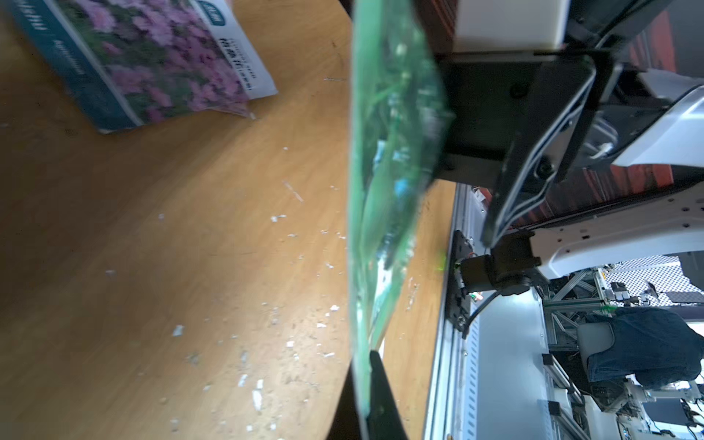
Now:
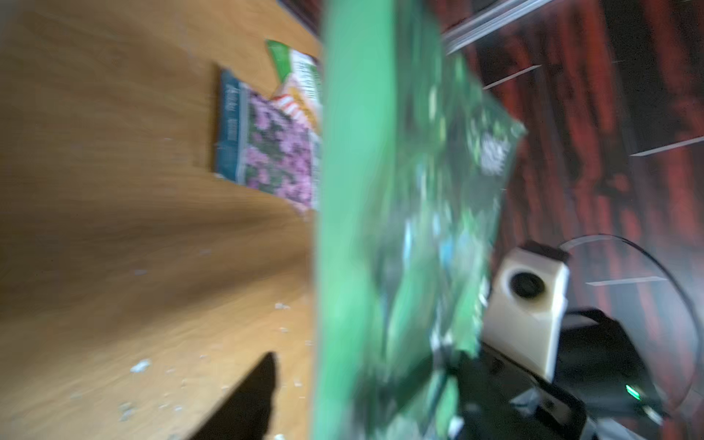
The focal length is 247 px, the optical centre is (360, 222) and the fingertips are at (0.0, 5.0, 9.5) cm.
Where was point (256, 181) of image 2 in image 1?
[158, 109]
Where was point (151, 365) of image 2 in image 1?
[186, 325]
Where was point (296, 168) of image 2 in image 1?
[197, 58]
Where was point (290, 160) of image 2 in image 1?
[181, 52]
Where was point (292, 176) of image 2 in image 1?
[199, 73]
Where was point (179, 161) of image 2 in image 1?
[48, 142]
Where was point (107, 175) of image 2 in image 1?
out of view
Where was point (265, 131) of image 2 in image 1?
[116, 30]
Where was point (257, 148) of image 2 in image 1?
[125, 62]
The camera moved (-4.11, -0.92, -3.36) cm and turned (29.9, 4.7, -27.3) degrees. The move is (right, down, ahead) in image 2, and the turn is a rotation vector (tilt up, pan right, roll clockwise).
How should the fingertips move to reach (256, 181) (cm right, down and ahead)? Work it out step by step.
Same point in image 1: (158, 109)
Lens distortion: small, but non-square pixels can throw off triangulation
Estimated depth ~ 26.6 cm
Right of the camera ~ -11.3 cm
Down from the camera ~ -4.2 cm
Offset = (right, down, depth) - fingertips = (-11.3, -4.2, 26.6) - (0.0, 5.0, 9.5) = (-11.3, -9.2, 17.1) cm
Is that point where the fingertips would close? no
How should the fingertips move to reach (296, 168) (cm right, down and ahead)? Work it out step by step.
Same point in image 1: (197, 58)
Lens distortion: small, but non-square pixels can throw off triangulation
Estimated depth ~ 32.0 cm
Right of the camera ~ -8.3 cm
Down from the camera ~ -6.7 cm
Offset = (right, down, depth) - fingertips = (-8.3, -6.7, 32.0) - (0.0, 5.0, 9.5) = (-8.3, -11.7, 22.5) cm
Is that point where the fingertips would close? no
